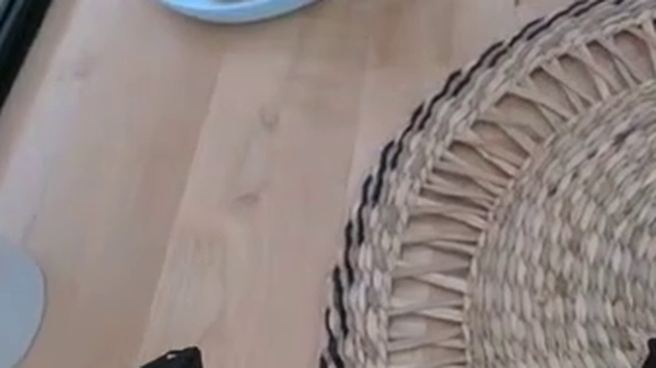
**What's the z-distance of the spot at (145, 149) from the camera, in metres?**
about 0.382 metres

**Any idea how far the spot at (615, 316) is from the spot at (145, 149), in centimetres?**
about 27.1 centimetres

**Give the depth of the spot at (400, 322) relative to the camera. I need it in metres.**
about 0.275 metres

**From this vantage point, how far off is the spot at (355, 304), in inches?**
about 11.2 inches

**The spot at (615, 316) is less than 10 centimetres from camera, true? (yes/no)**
no

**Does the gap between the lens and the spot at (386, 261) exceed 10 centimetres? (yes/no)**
yes

